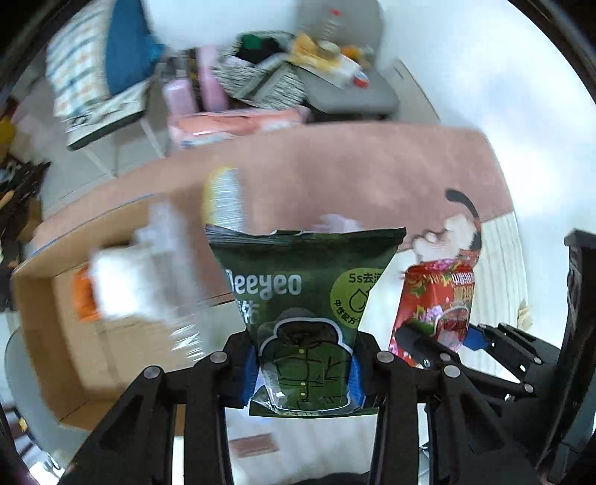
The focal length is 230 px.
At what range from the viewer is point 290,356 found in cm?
8.8

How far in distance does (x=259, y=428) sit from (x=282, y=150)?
442 mm

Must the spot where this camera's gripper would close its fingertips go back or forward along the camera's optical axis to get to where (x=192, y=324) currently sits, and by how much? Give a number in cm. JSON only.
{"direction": "forward", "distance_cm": 14.9}

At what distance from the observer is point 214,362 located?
0.073m

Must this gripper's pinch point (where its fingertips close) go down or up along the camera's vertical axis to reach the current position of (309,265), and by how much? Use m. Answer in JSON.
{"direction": "up", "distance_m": 0.030}

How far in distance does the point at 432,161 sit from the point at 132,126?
1.523m

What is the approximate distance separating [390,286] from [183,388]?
1.092ft

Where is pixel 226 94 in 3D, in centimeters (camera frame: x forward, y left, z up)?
(66.7, 26.9, 58.6)

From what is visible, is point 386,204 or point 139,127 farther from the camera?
point 139,127

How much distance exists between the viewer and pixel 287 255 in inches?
3.35

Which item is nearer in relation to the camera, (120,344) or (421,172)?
(120,344)

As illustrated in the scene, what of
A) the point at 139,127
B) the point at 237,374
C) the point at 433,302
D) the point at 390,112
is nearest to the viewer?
the point at 237,374

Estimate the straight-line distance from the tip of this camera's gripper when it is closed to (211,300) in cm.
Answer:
20.1

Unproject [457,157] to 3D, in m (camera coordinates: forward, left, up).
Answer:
(0.407, -0.373, 0.226)

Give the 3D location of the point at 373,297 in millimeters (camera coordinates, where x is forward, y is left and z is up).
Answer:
(332, -113, -67)

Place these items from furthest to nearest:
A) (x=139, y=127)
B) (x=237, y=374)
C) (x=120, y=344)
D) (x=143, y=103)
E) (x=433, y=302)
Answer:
(x=139, y=127) → (x=143, y=103) → (x=120, y=344) → (x=433, y=302) → (x=237, y=374)

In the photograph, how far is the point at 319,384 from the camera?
0.296ft

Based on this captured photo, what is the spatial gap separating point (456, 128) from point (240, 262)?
63.9 centimetres

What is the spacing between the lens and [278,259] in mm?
85

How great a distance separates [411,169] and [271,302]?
402 mm

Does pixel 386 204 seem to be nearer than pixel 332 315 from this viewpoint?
No

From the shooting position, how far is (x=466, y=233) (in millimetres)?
385

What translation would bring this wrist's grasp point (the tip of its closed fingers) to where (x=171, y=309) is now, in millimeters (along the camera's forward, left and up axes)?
(122, 162, -36)

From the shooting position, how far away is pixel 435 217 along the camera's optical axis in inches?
14.60

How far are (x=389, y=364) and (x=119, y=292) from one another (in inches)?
11.15

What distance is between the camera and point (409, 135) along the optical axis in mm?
382

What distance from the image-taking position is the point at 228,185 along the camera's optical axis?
11.04 inches
